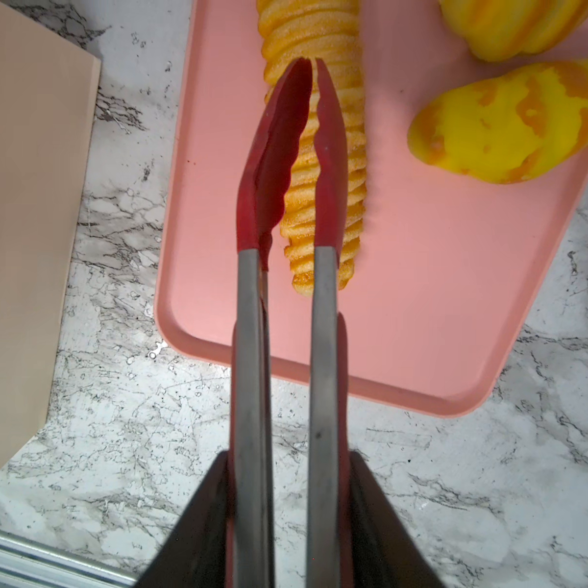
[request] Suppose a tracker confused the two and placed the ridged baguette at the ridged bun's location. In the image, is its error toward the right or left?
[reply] right
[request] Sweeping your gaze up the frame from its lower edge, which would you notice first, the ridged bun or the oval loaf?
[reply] the oval loaf
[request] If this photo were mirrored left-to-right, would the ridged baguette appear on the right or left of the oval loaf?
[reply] right
